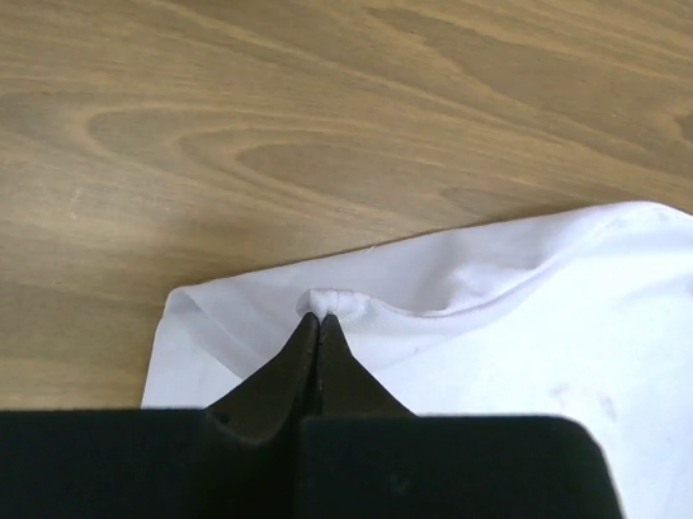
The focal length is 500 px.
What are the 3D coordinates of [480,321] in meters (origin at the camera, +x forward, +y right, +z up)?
(0.240, 0.064, -0.030)

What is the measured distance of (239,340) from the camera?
20.4 cm

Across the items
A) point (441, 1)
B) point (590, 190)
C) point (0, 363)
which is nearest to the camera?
point (0, 363)

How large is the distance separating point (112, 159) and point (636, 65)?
0.270 metres

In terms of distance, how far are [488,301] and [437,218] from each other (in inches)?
1.83

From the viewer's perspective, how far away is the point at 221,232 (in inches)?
7.99

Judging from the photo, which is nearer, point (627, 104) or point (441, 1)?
point (441, 1)

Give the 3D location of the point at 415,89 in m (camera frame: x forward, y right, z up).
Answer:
(0.229, 0.032, 0.078)

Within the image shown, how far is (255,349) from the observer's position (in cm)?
20.4

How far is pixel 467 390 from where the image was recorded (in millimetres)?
241

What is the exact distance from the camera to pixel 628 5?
0.268m

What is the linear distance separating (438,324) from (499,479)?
203 millimetres

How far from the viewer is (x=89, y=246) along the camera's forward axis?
0.187 m

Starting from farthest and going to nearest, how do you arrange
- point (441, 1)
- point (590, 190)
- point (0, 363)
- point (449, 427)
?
point (590, 190), point (441, 1), point (0, 363), point (449, 427)

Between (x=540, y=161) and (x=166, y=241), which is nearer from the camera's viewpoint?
(x=166, y=241)

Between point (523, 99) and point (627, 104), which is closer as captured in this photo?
point (523, 99)

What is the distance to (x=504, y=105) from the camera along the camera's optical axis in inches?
9.62

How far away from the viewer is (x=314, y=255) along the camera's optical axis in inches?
8.48

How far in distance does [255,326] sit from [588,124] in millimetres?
200

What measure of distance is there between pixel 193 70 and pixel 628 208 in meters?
0.223

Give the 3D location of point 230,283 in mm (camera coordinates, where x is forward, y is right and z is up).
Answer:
(203, -48, -10)

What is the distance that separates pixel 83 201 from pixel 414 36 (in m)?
0.159

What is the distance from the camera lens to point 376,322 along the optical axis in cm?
21.6
